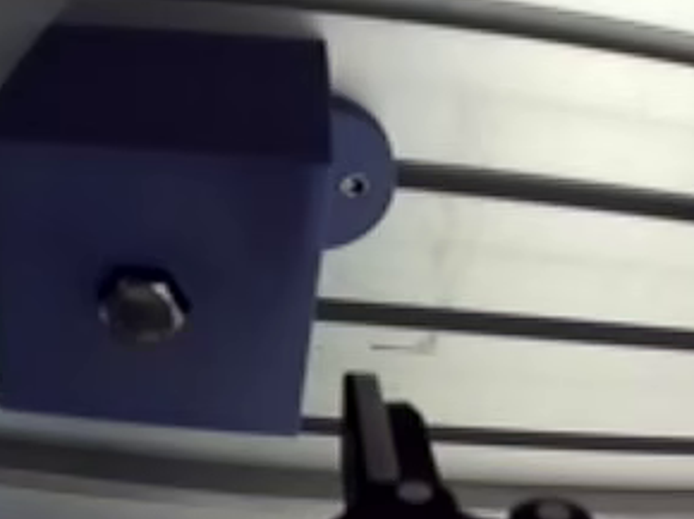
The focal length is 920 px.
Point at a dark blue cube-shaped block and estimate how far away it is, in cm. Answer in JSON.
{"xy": [151, 130], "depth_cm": 18.4}
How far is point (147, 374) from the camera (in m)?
0.209
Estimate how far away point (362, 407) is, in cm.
15.0
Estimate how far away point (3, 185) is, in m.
0.181
